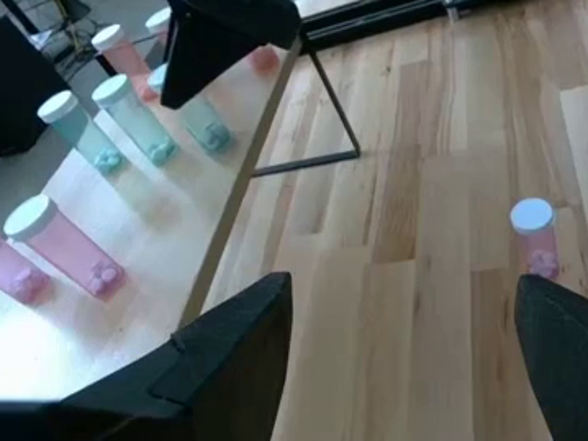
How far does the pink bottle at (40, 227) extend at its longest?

6.8 centimeters

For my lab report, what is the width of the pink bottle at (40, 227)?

2.3 centimeters

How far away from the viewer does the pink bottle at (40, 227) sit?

27.4 centimeters

